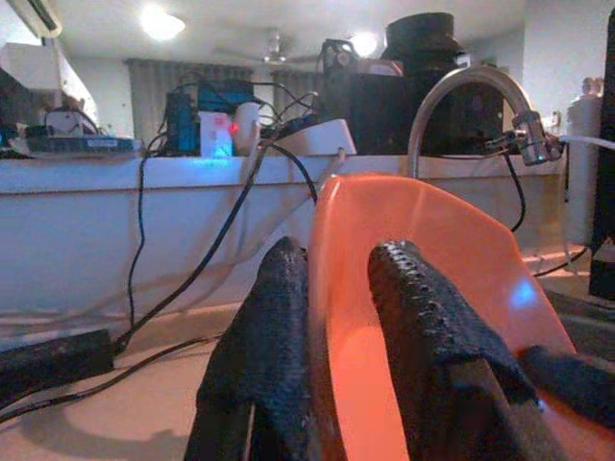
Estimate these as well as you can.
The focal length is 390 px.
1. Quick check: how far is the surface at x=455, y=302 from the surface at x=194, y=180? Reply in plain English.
Straight-line distance, the surface at x=455, y=302 to the surface at x=194, y=180: 452 millimeters.
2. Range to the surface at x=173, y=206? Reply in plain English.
From the look of it, the surface at x=173, y=206 is 491 millimeters from the camera.
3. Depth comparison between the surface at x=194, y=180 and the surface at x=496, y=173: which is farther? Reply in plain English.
When the surface at x=194, y=180 and the surface at x=496, y=173 are compared by camera distance, the farther is the surface at x=496, y=173.
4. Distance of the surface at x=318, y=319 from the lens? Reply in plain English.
From the lens, the surface at x=318, y=319 is about 77 millimeters away.
